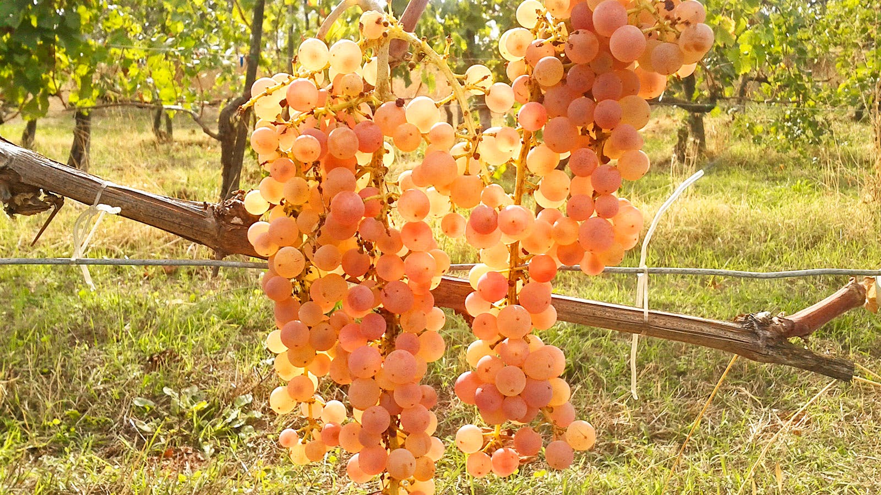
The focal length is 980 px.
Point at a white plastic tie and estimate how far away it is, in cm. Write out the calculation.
Pixel: (644, 276)
Edges: (630, 392), (695, 172)
Apparent span = √((695 - 630)² + (392 - 172)²) = 229 px
Real span ≈ 10.5 cm
Depth = focal length · real span / apparent span = 980 · 10.5 / 229 = 44.9 cm
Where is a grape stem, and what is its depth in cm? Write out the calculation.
Pixel: (518, 201)
Edges: (509, 303), (525, 130)
Apparent span = √((525 - 509)² + (303 - 130)²) = 174 px
Real span ≈ 6.3 cm
Depth = focal length · real span / apparent span = 980 · 6.3 / 174 = 35.5 cm
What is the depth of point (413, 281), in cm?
34.6
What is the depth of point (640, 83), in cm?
34.5
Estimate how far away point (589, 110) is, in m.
0.333
